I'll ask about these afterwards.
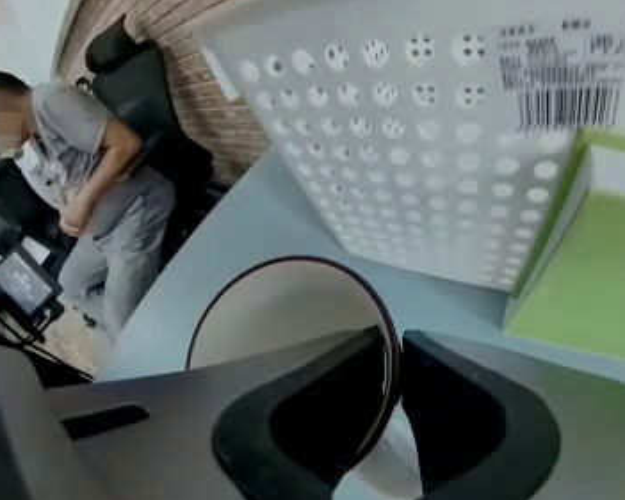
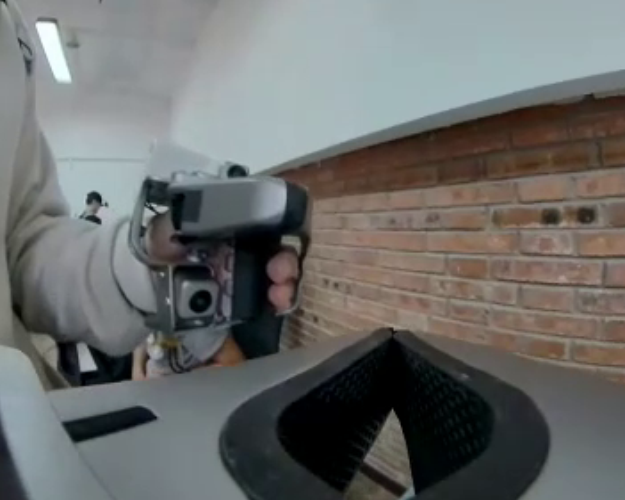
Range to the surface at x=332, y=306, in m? Roughly 1.167 meters.
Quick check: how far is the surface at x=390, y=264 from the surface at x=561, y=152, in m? Roughly 0.584 meters.
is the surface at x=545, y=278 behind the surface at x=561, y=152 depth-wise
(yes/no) Yes.
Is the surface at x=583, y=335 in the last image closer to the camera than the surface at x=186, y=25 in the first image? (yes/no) Yes.
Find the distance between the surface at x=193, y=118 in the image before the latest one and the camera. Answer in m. Roughly 1.150 meters.
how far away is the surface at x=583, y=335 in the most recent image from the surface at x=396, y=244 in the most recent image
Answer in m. Roughly 0.548 meters.
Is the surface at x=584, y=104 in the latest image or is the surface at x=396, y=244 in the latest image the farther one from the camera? The surface at x=396, y=244 in the latest image.
